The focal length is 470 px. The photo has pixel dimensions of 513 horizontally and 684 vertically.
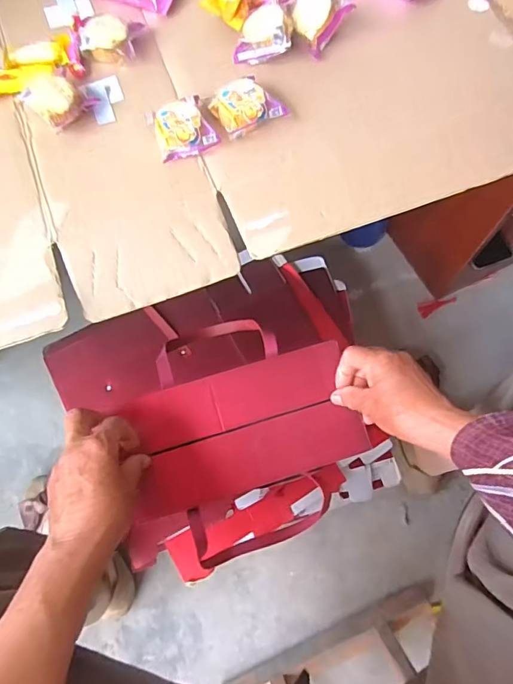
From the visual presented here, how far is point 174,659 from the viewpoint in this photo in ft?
2.260

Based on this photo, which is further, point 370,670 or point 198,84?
point 370,670

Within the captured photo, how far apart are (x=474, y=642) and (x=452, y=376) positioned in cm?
52.3

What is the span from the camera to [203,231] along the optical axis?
15.66 inches

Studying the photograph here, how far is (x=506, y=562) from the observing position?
40.3 centimetres

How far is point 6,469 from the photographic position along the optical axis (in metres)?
0.790

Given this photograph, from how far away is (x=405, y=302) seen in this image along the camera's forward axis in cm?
88.2

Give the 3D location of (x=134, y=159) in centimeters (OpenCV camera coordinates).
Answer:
(-10.6, -15.9, 41.1)

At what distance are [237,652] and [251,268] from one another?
0.568 m

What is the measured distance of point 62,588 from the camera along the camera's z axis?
310 mm

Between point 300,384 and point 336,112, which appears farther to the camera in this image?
point 300,384

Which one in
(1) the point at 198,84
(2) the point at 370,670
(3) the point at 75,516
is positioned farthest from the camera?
(2) the point at 370,670

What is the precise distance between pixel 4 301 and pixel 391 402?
328 millimetres

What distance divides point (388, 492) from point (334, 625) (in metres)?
0.211

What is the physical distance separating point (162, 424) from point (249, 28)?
15.32 inches

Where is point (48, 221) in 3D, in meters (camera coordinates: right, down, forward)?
(-0.172, -0.100, 0.390)

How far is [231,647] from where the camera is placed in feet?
2.256

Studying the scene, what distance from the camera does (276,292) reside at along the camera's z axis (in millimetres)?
730

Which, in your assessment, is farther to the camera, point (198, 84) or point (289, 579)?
point (289, 579)

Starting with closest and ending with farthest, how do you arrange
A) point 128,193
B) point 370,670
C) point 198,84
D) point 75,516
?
1. point 75,516
2. point 128,193
3. point 198,84
4. point 370,670

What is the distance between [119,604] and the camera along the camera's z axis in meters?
0.669

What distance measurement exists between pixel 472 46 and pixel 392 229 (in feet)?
1.567

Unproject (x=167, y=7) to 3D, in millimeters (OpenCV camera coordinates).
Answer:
(-88, -331, 466)
